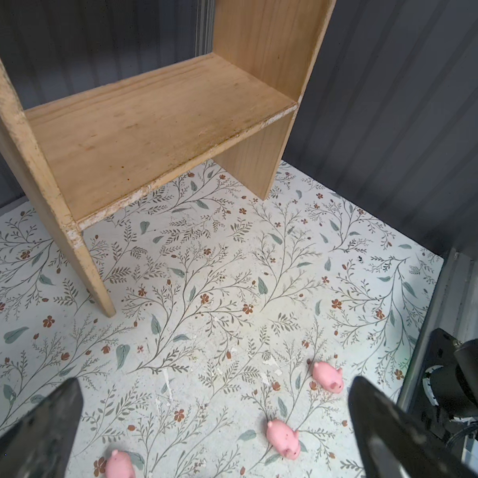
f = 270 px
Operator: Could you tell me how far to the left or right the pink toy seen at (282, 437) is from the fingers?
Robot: 8.8 cm right, roughly.
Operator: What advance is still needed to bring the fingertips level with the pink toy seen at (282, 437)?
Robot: About 13.7 cm, forward only.
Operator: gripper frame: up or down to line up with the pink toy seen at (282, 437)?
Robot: You'd move down.
